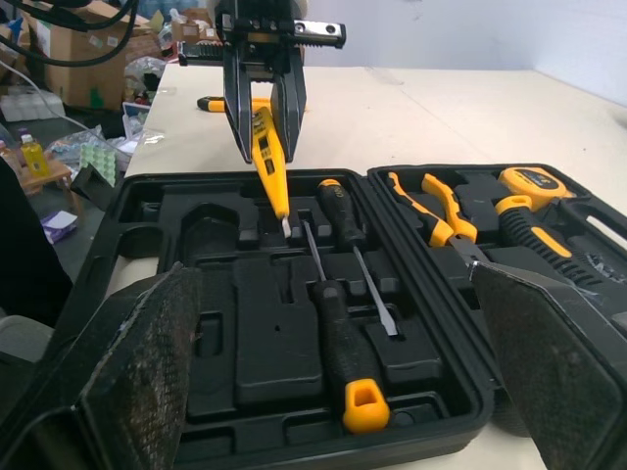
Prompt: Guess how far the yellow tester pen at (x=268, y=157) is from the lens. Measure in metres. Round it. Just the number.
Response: 0.24

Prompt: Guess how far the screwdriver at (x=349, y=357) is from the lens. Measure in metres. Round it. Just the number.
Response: 0.18

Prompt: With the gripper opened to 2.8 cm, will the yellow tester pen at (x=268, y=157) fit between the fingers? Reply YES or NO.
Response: YES

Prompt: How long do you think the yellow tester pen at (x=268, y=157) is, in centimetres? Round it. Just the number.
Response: 7

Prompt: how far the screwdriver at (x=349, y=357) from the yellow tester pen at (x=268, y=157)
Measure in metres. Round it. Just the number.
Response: 0.13

